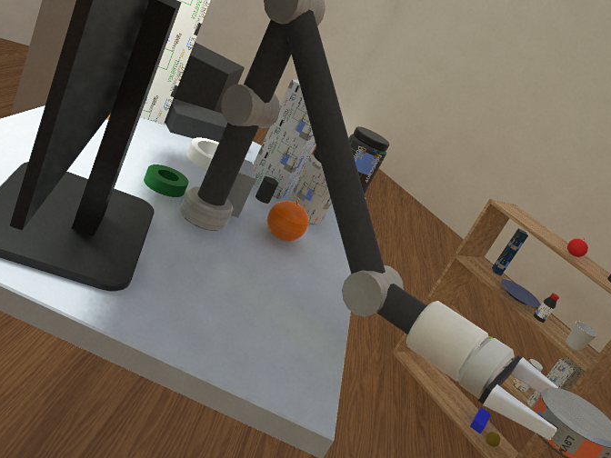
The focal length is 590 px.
How far does the box at 286,144 lie from the point of view of this shot in inches? Return JSON. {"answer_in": 40.5}
How far back from the lens is the can at 576,425 in inches? Return JSON. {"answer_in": 22.0}
For this image, determine the depth of the cylinder at 266,190. Report lengths in inches. Return JSON. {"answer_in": 39.6}
how far is it the box at 286,144 to the cylinder at 266,190
Report lengths in inches. Return JSON. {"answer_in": 3.6}
Distance between the can at 576,425 and the spot at 65,301 please
Report lengths in inches. Return JSON. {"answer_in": 19.9}
